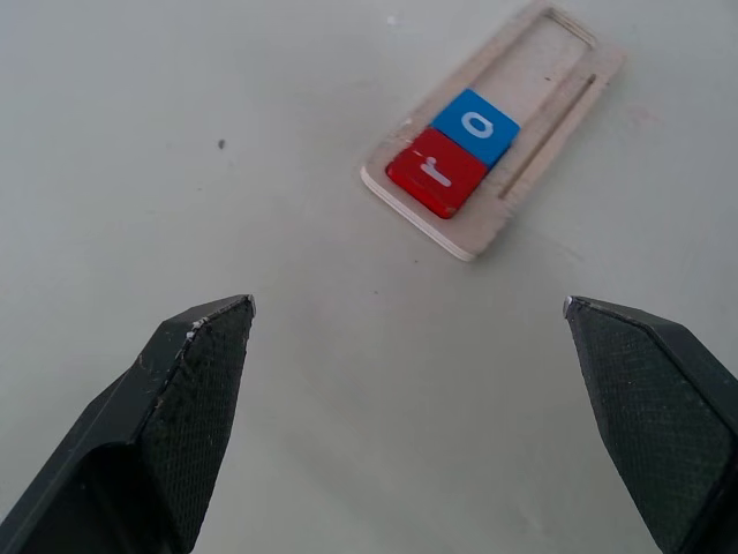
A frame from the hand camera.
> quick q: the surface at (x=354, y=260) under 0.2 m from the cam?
Yep.
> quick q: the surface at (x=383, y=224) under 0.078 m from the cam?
Nope.
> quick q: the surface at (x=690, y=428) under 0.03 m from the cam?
Nope.
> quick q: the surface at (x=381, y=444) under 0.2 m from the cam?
Yep.
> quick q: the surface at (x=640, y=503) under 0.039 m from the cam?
Nope.
